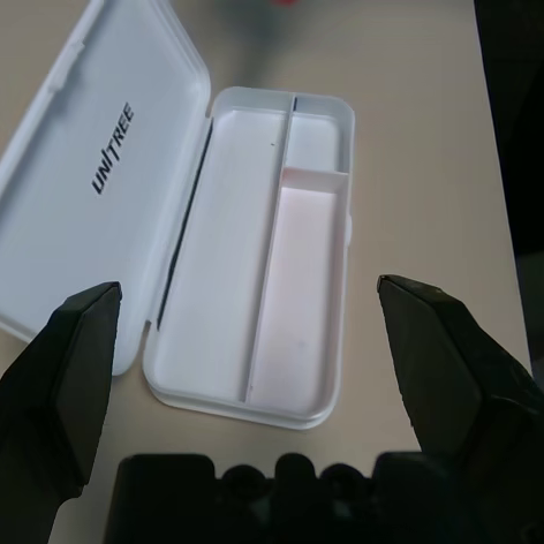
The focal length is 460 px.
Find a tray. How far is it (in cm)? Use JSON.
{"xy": [261, 288], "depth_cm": 22.6}
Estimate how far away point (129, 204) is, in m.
0.212
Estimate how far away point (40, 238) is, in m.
0.163
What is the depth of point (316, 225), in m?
0.246
